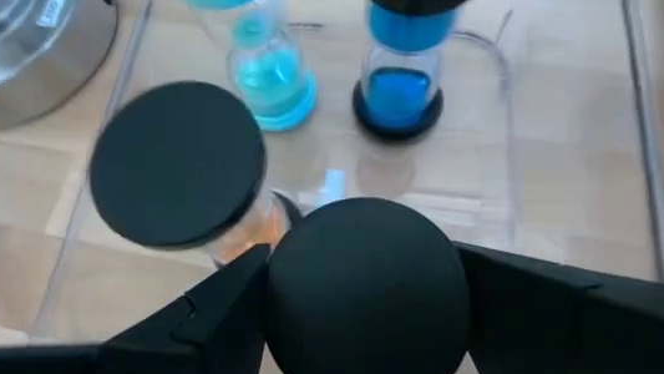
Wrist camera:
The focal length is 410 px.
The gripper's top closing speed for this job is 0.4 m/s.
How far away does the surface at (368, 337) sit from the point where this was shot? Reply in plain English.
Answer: 8.3 centimeters or so.
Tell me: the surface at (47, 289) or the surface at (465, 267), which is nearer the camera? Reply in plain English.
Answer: It looks like the surface at (465, 267) is nearer.
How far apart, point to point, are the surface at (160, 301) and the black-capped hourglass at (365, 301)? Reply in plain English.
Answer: About 14.6 centimeters apart.
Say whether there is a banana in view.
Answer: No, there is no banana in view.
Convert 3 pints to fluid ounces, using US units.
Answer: 3 US pints is 48 US fluid ounces.
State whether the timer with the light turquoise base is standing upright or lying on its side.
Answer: Standing upright
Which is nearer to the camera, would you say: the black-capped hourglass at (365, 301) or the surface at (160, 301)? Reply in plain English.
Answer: The black-capped hourglass at (365, 301) is in front.
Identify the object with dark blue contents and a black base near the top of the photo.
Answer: It is a sand timer, or hourglass, with blue sand.
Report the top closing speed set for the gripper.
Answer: 0.4 m/s
